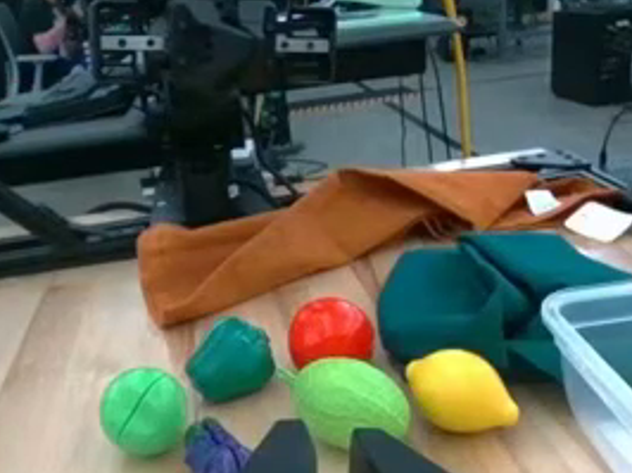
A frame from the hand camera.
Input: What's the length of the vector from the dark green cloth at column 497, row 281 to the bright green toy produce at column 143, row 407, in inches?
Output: 8.7 in
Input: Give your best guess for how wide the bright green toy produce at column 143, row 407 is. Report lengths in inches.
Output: 1.8 in
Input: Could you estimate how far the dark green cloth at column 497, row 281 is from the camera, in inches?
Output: 18.0 in
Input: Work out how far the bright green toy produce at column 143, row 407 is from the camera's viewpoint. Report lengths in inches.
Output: 16.5 in
